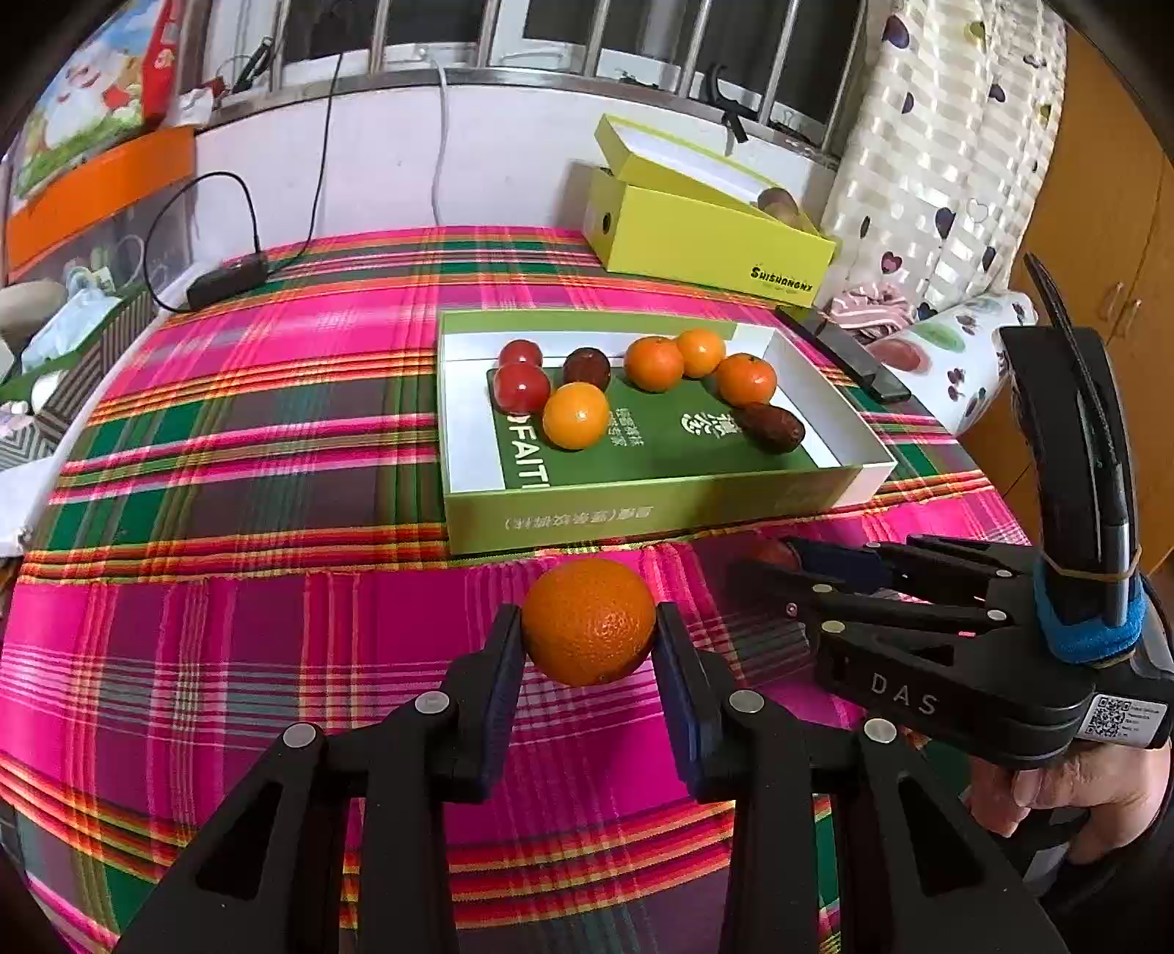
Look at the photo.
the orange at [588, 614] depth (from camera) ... 4 inches.
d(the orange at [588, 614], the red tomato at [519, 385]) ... 6 inches.
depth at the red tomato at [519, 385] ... 9 inches.
